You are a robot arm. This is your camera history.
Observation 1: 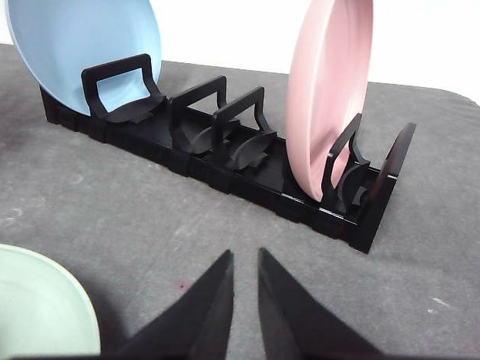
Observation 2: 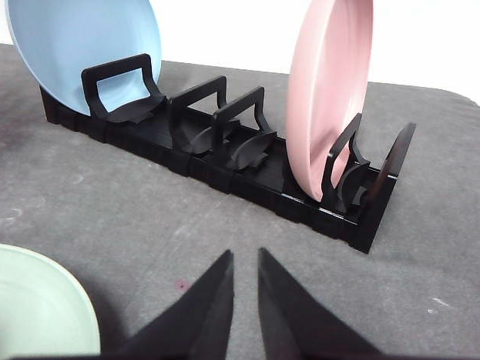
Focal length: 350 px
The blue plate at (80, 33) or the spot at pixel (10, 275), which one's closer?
spot at pixel (10, 275)
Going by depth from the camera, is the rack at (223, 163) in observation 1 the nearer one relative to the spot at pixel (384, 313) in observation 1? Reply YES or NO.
NO
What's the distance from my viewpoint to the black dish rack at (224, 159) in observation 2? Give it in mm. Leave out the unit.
348
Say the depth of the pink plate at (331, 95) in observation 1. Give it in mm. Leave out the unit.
370
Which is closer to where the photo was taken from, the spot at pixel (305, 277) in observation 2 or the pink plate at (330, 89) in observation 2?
spot at pixel (305, 277) in observation 2
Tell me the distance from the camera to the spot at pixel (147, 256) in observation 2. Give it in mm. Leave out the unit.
273
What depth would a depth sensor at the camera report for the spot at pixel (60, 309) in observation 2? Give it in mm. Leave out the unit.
215
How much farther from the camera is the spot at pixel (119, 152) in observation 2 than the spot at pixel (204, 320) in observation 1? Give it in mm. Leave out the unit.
324
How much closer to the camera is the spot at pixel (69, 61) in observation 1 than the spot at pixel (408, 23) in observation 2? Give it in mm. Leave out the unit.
224
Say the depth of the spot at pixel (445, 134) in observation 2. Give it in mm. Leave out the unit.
518
